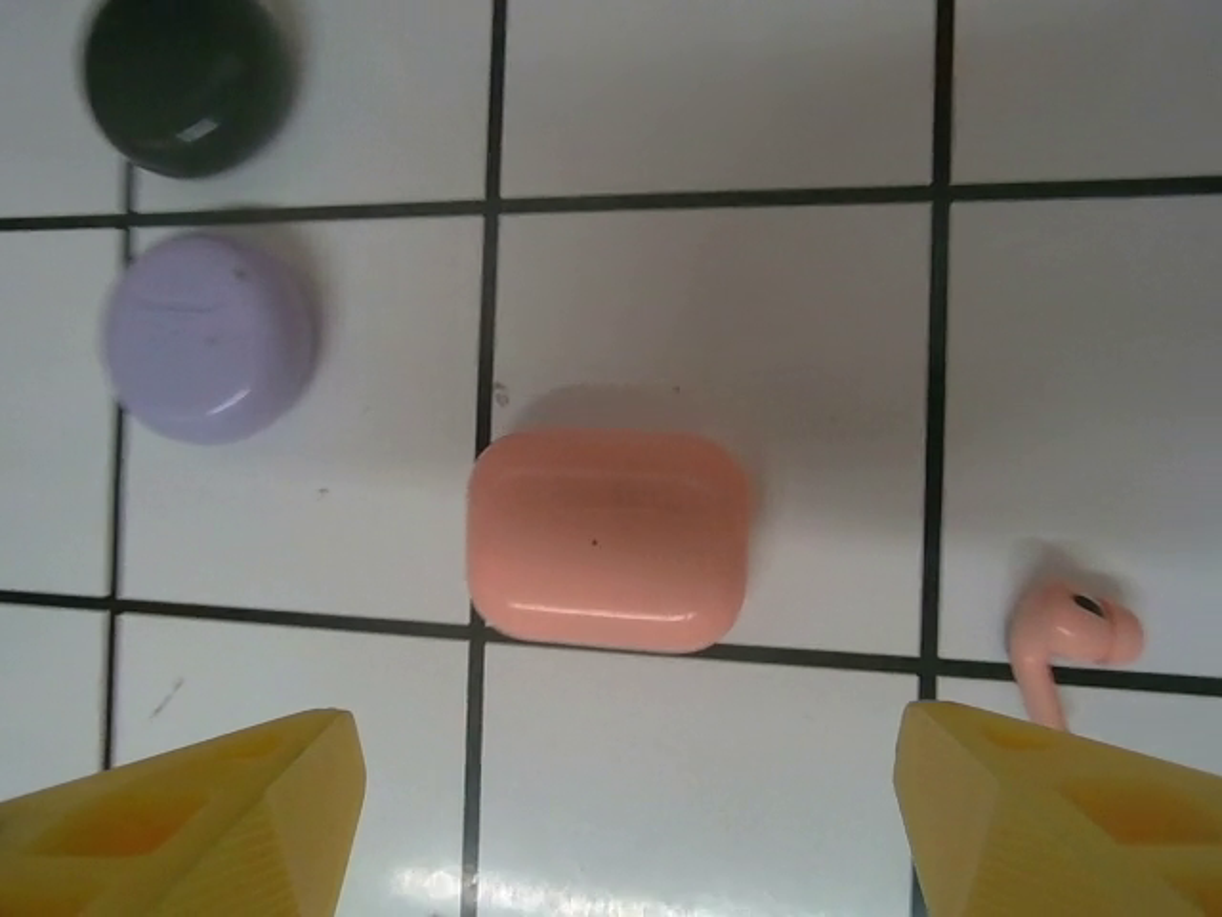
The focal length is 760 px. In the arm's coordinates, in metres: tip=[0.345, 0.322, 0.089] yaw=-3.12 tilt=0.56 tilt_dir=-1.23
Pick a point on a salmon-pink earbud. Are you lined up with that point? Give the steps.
Salmon-pink earbud: pixel (1070, 640)
Going straight down, the gripper lands at: (683, 654)
Offset right in the image ≈ 0.073 m
Offset up in the image ≈ 0.003 m
Image right, in the arm's axes = (cos(yaw), sin(yaw)) = (cos(-3.12), sin(-3.12)) = (-1.000, -0.022)
Image up, in the arm's axes = (-sin(yaw), cos(yaw)) = (0.022, -1.000)
Move = offset right × image right + offset up × image up = 0.073 × (-1.000, -0.022) + 0.003 × (0.022, -1.000) = (-0.073, -0.005) m
Target = tip + move = (0.345, 0.322) + (-0.073, -0.005) = (0.272, 0.317) m
Distance to move = √((-0.073)² + (-0.005)²) = 0.073 m
Lined up (within 0.02 m)? 0.073 ≥ 0.02, so no
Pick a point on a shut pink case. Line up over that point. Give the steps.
Shut pink case: pixel (610, 541)
Going straight down, the gripper lands at: (683, 654)
Offset right in the image ≈ -0.014 m
Offset up in the image ≈ 0.023 m
Image right, in the arm's axes = (cos(yaw), sin(yaw)) = (cos(-3.12), sin(-3.12)) = (-1.000, -0.022)
Image up, in the arm's axes = (-sin(yaw), cos(yaw)) = (0.022, -1.000)
Move = offset right × image right + offset up × image up = -0.014 × (-1.000, -0.022) + 0.023 × (0.022, -1.000) = (0.015, -0.023) m
Target = tip + move = (0.345, 0.322) + (0.015, -0.023) = (0.360, 0.299) m
Distance to move = √(0.015² + (-0.023)²) = 0.027 m
Lined up to begin with (within 0.02 m)? 0.027 ≥ 0.02, so no
